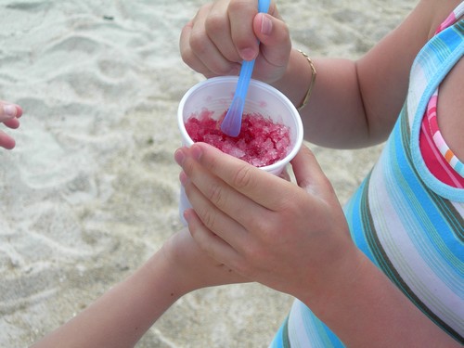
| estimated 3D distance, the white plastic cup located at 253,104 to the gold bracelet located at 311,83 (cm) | 7.5 |
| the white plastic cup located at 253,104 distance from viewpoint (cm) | 51.0 |
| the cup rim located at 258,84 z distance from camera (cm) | 49.9 |
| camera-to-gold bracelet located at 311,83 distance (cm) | 57.0 |
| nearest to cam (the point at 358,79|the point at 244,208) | point at 244,208 |
